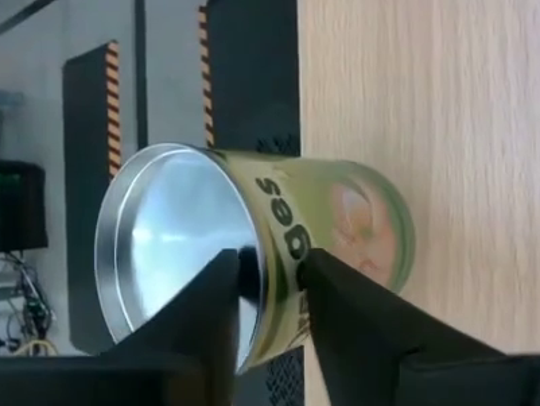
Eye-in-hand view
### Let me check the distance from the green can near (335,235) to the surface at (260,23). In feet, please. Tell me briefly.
Approximately 4.6 feet.

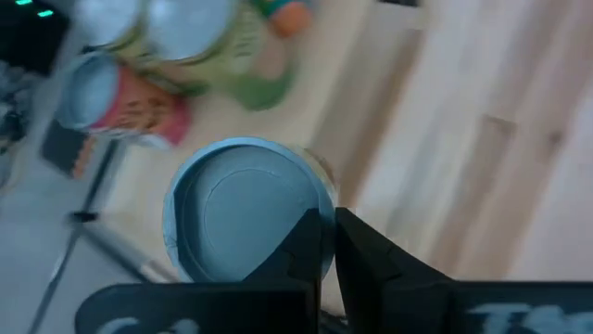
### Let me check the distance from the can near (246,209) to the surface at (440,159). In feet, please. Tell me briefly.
Approximately 1.0 feet.

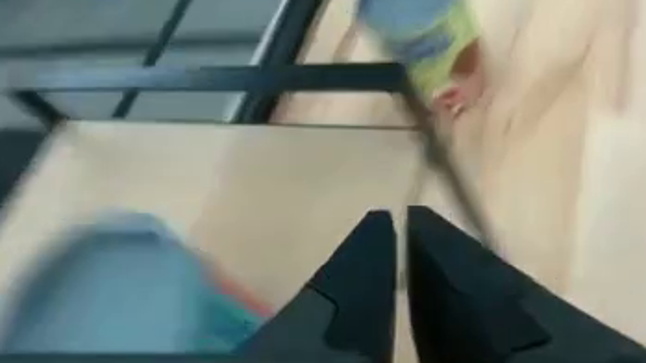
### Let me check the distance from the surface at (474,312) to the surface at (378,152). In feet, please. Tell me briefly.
Approximately 0.5 feet.

